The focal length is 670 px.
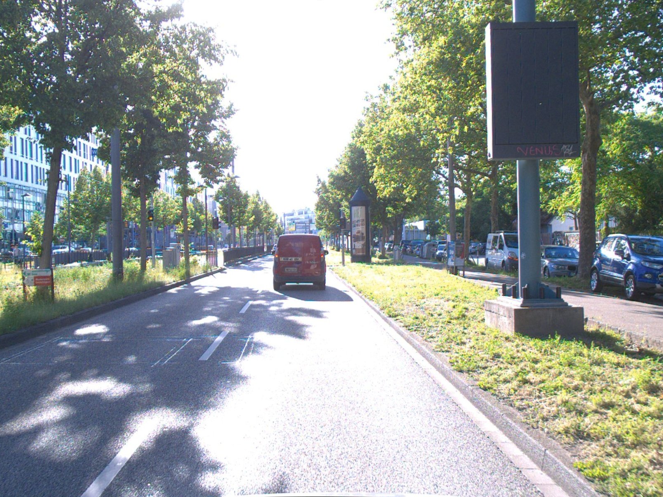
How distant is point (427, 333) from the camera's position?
1050 cm

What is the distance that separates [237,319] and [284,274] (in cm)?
778

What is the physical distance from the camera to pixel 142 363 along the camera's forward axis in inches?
332

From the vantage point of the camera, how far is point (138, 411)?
6.10m

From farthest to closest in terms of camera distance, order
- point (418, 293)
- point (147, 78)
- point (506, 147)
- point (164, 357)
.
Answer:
point (418, 293), point (147, 78), point (506, 147), point (164, 357)

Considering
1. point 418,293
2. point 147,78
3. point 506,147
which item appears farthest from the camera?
point 418,293

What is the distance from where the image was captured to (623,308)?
12.9 meters

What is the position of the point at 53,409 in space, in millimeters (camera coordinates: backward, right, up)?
(-6105, -2557, -1414)

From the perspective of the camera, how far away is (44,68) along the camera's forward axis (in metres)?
12.7

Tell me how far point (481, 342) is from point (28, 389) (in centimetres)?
563

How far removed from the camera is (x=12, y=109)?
575 inches

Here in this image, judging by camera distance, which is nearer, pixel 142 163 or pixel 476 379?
pixel 476 379

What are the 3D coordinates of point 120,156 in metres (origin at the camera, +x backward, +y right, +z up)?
(-21.38, -6.79, 2.83)

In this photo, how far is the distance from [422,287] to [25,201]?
31.9 metres

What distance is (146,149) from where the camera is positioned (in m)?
24.3

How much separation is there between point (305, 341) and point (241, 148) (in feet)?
80.9

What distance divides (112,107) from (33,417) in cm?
926

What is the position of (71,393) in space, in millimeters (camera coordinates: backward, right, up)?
(-6761, -2651, -1409)

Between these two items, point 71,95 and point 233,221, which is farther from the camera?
point 233,221

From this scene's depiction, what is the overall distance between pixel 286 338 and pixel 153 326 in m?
2.88

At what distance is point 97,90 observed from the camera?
1420cm

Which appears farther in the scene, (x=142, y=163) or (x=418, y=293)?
(x=142, y=163)

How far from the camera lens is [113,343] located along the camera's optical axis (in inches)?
395
